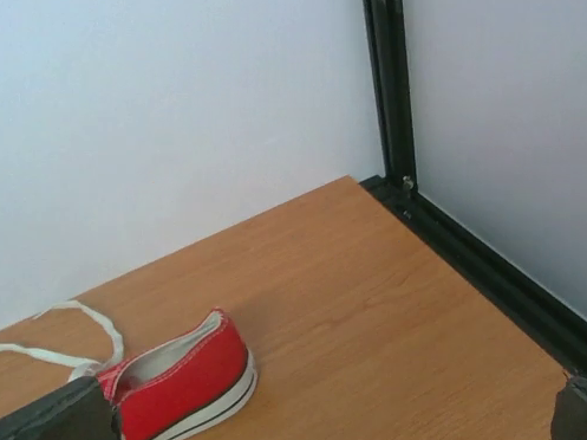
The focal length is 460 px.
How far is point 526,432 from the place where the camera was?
27.8 cm

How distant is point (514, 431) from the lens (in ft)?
0.920

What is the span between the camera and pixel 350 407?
0.323m

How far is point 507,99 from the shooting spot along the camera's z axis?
379 mm

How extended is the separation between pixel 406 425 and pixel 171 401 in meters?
0.159

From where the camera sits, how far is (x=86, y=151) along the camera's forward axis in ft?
1.465

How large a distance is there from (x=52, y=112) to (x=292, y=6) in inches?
9.34

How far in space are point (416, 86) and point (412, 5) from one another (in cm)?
8.5

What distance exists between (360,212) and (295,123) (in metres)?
0.120

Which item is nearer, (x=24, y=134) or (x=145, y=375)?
(x=145, y=375)

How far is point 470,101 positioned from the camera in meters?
0.425

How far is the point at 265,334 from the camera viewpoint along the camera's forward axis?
40.0 centimetres

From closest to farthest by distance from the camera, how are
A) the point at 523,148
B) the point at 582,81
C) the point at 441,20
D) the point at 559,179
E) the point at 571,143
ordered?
1. the point at 582,81
2. the point at 571,143
3. the point at 559,179
4. the point at 523,148
5. the point at 441,20

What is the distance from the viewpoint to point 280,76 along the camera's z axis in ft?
1.572

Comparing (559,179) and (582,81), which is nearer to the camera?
(582,81)

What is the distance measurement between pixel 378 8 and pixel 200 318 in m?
0.348

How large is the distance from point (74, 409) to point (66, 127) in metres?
0.402

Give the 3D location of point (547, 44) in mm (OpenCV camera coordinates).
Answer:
(181, -125, 320)

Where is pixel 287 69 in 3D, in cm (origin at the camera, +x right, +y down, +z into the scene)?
(-0.5, -15.3, 47.8)

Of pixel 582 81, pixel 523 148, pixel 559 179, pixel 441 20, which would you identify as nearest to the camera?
pixel 582 81

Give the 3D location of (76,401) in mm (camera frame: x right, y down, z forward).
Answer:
(-38, 32, 82)

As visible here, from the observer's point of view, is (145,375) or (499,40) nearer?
(145,375)

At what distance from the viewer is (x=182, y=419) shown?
0.322 m
